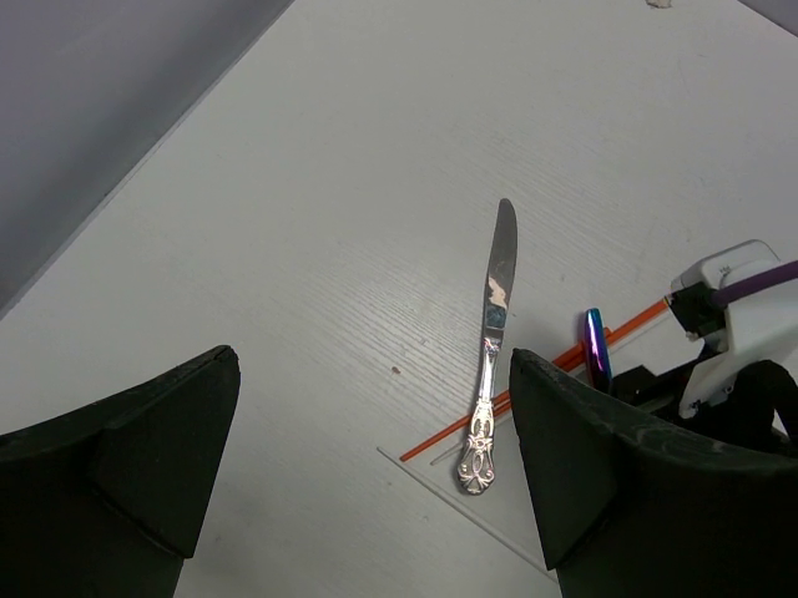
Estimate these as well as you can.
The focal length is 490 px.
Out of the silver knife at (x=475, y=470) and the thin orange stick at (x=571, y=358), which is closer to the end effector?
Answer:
The silver knife.
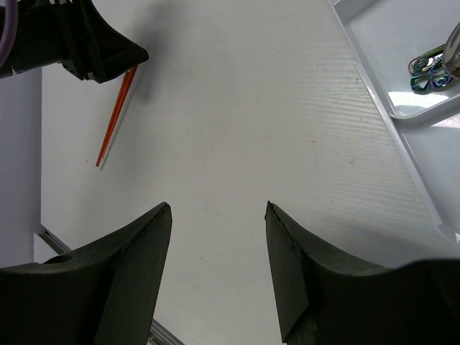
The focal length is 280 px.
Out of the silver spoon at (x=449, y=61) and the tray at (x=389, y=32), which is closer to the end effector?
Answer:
The silver spoon.
